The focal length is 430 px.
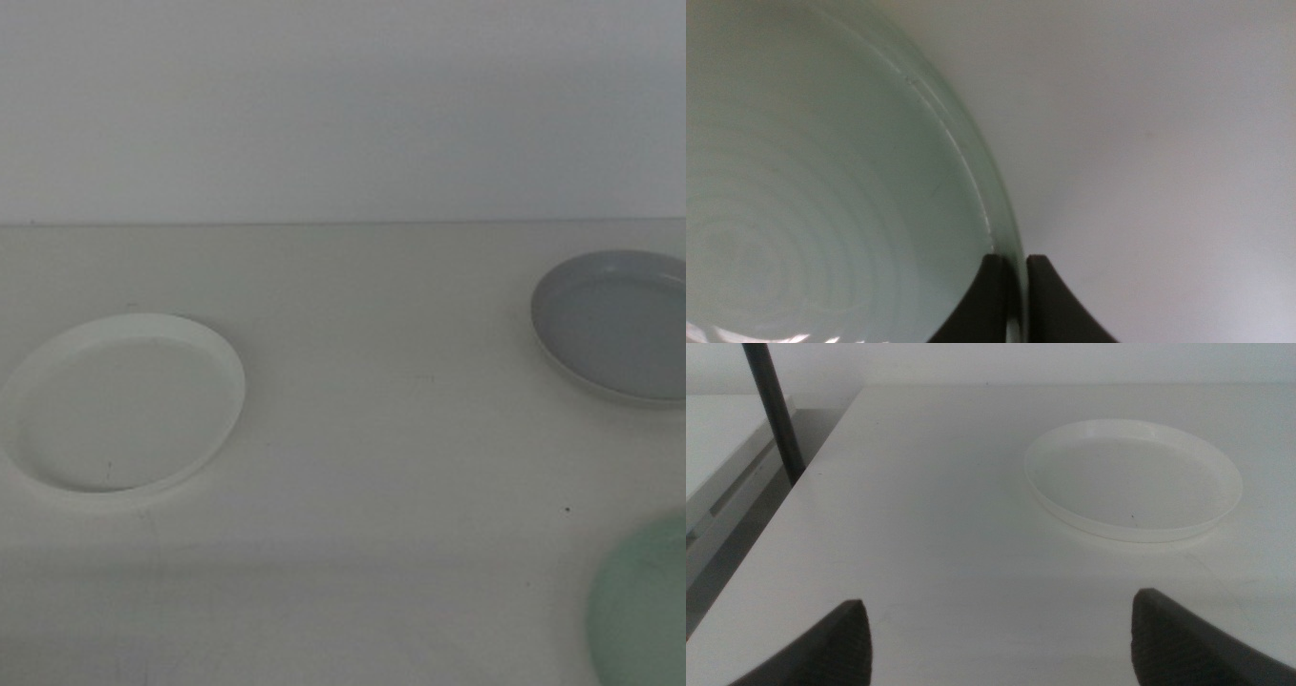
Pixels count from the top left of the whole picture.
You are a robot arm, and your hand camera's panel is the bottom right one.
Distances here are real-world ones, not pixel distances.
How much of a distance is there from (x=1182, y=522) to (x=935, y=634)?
215 millimetres

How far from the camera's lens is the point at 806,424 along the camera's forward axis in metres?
0.627

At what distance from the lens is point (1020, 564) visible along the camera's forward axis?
1.042 ft

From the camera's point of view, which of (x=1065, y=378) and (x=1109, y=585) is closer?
(x=1109, y=585)

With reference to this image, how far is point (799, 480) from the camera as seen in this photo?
414mm

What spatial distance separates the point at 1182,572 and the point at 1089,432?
20.2 centimetres

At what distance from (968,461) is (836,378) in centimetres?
27.5

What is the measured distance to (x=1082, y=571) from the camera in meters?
0.310

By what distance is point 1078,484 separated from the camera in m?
0.392

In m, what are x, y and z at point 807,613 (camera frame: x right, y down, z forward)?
(-0.120, 0.065, 0.285)

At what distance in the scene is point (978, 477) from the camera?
1.340 ft

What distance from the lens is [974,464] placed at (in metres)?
0.427

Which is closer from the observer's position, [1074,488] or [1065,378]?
[1074,488]

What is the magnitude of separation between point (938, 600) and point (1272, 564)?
24.0 cm

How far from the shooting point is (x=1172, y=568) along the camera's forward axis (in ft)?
1.020

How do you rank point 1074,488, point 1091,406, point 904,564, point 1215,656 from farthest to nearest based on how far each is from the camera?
1. point 1091,406
2. point 1074,488
3. point 904,564
4. point 1215,656

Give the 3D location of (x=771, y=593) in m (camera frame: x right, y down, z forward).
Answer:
(-0.150, 0.055, 0.299)
